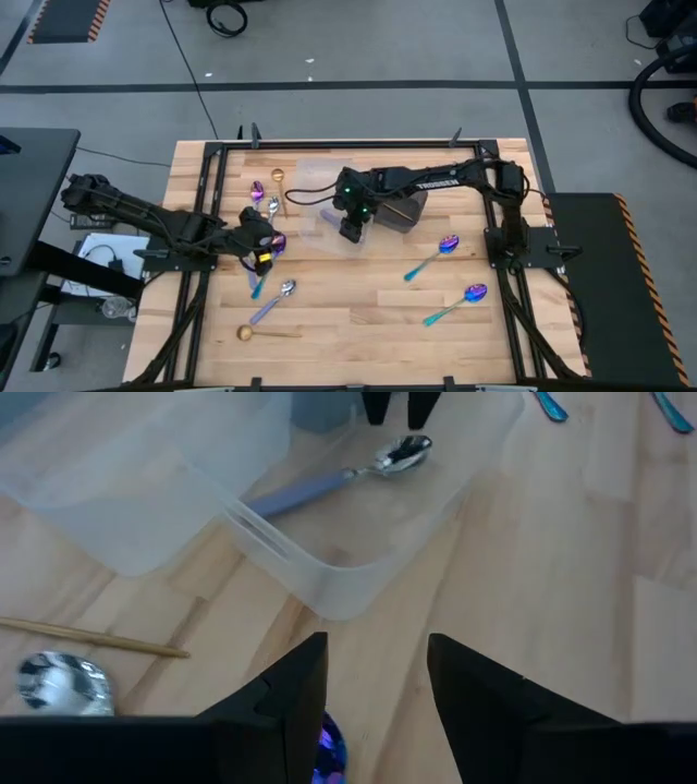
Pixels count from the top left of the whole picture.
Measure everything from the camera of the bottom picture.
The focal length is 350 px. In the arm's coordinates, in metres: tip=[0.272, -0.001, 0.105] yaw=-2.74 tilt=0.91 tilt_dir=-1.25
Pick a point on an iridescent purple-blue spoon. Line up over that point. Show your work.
Iridescent purple-blue spoon: at (328, 746)
Going straight down, the gripper lands at: (349, 725)
Error right in the image ≈ -0.013 m
Error up in the image ≈ -0.014 m
Image right, in the arm's axes = (cos(yaw), sin(yaw)) = (cos(-2.74), sin(-2.74)) = (-0.920, -0.391)
Image up, in the arm's axes = (-sin(yaw), cos(yaw)) = (0.391, -0.920)
Move = error right · image right + error up · image up = -0.013 · (-0.920, -0.391) + (-0.014) · (0.391, -0.920) = (0.006, 0.018) m
New position = tip + move = (0.272, -0.001) + (0.006, 0.018) = (0.278, 0.017) m
Length of the move = √(0.006² + 0.018²) = 0.019 m
Lined up already (within 0.02 m)? 0.019 < 0.02, so yes
